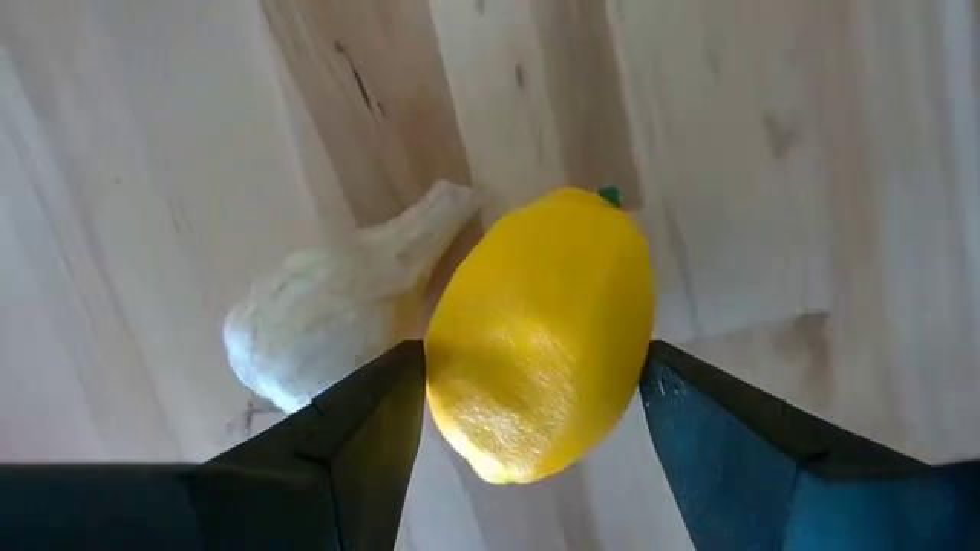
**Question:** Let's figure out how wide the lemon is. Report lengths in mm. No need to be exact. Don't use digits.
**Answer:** forty-three millimetres

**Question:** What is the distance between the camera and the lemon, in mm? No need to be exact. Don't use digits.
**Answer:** ninety-three millimetres

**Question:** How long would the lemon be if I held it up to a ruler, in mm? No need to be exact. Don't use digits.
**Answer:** sixty millimetres

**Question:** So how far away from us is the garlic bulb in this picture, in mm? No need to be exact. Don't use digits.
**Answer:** one hundred nine millimetres

